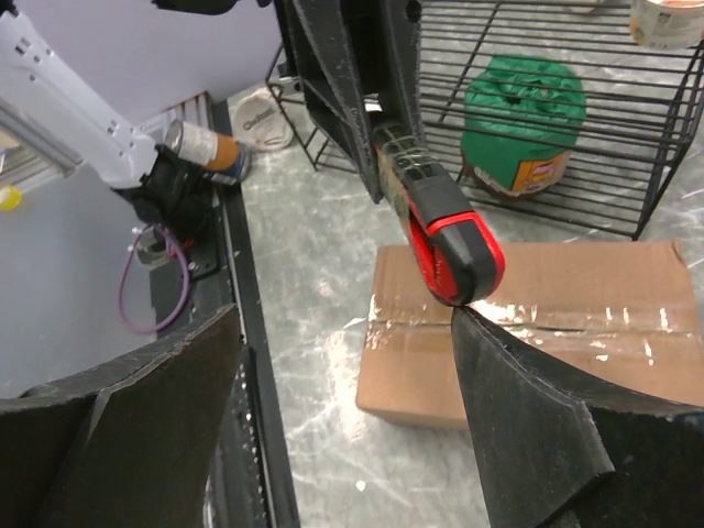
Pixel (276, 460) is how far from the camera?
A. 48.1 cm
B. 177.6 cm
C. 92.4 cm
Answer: A.
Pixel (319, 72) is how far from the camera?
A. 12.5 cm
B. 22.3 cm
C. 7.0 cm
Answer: B.
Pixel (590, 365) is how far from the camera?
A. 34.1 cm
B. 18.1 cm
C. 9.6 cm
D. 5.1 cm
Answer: A.
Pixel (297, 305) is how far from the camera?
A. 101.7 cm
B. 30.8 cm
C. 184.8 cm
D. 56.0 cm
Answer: D.
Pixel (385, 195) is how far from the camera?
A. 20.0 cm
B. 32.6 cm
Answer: A.
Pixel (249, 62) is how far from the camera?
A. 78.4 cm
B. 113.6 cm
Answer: A.
